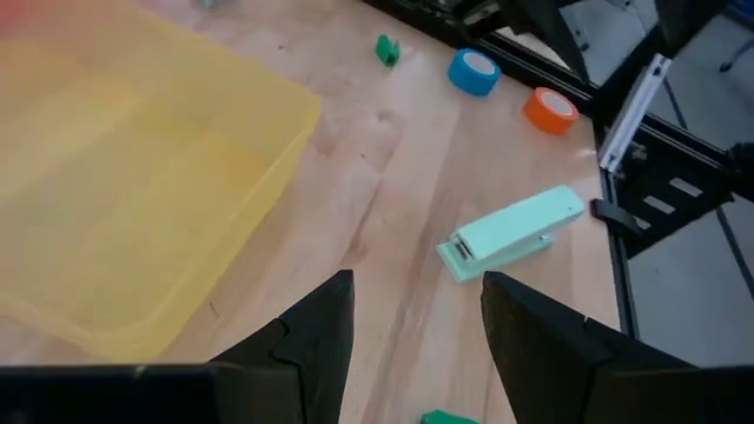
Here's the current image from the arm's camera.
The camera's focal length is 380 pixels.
For my lab report, what is the width of the blue tape roll? In centimeters, please. Reply in plain English.
For the blue tape roll, the width is 6 cm.
